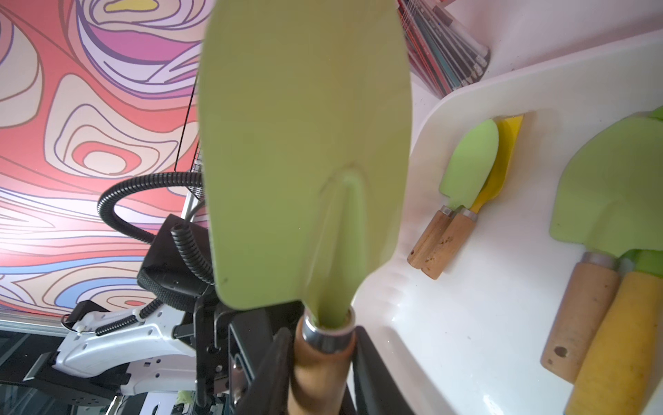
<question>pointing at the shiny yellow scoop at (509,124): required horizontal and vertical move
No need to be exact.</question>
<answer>right 0.20m, up 0.05m</answer>
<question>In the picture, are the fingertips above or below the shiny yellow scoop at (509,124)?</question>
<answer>below</answer>
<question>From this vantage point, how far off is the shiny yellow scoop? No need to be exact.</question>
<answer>0.25m</answer>
